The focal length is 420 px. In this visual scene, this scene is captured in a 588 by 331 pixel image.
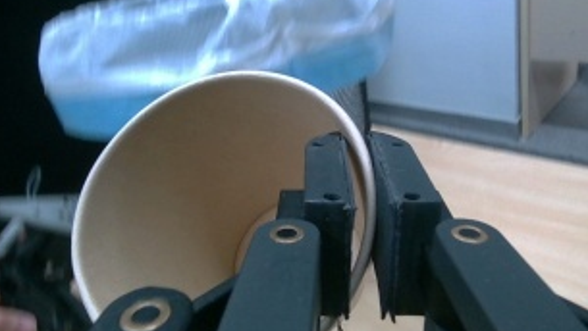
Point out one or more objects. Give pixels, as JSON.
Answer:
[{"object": "cup", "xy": [201, 199]}]

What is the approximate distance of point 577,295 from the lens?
324 millimetres

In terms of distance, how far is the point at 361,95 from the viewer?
14.03 inches

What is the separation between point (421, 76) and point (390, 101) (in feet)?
0.747

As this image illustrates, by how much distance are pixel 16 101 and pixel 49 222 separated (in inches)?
39.41

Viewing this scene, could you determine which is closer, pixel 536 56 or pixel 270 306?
pixel 270 306

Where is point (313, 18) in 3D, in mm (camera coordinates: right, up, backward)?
(12, 87, -242)

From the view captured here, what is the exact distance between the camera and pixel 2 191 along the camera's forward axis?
121.7cm

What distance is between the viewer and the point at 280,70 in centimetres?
23.5

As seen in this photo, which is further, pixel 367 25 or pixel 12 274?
pixel 12 274

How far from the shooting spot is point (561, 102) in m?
1.743

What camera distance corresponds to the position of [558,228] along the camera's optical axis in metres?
0.386

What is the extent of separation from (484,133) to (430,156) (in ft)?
4.245

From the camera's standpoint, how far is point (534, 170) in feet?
1.530

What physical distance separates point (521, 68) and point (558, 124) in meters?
0.356

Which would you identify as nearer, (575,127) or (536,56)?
(536,56)

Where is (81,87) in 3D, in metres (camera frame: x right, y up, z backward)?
(-0.120, 0.044, -0.242)

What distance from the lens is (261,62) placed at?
0.228 m
